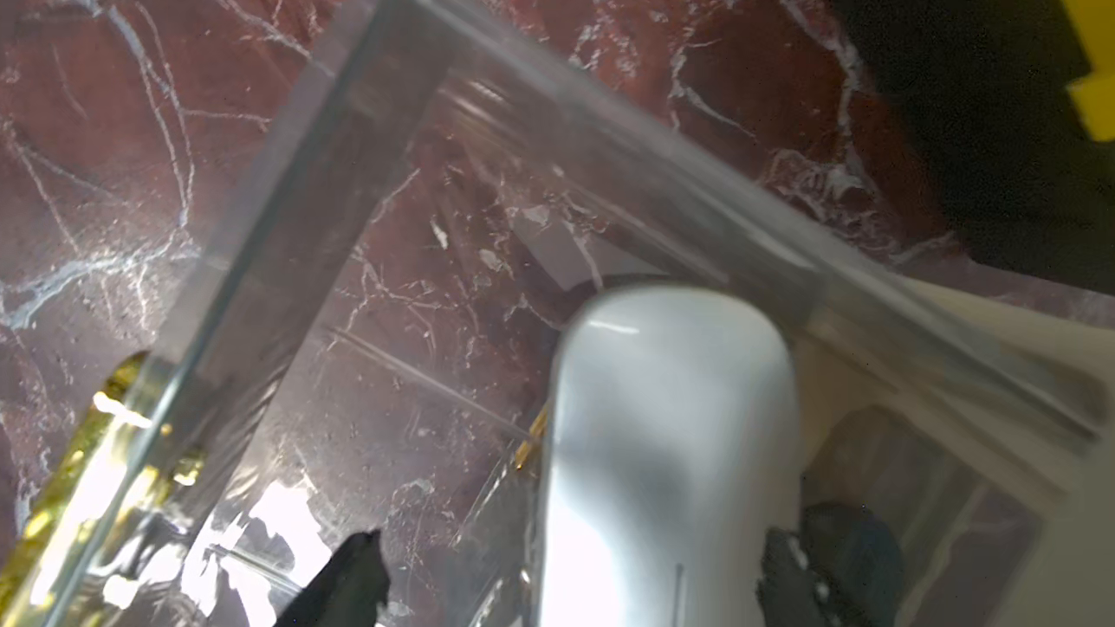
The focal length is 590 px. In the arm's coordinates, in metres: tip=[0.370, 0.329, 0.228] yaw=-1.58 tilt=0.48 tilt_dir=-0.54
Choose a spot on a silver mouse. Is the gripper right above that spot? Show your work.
Silver mouse: pixel (673, 394)
Spot straight below the gripper: (535, 472)
Gap right in the picture ≈ 0.031 m
Gap up in the picture ≈ 0.014 m
Picture right, in the arm's axes = (cos(yaw), sin(yaw)) = (cos(-1.58), sin(-1.58)) = (-0.009, -1.000)
Picture up, in the arm's axes = (-sin(yaw), cos(yaw)) = (1.000, -0.009)
Move = gap right · picture right + gap up · picture up = 0.031 · (-0.009, -1.000) + 0.014 · (1.000, -0.009) = (0.014, -0.031) m
Target = tip + move = (0.370, 0.329) + (0.014, -0.031) = (0.384, 0.298) m
Length of the move = √(0.014² + (-0.031)²) = 0.034 m
Lined up (within 0.02 m)? 0.034 ≥ 0.02, so no
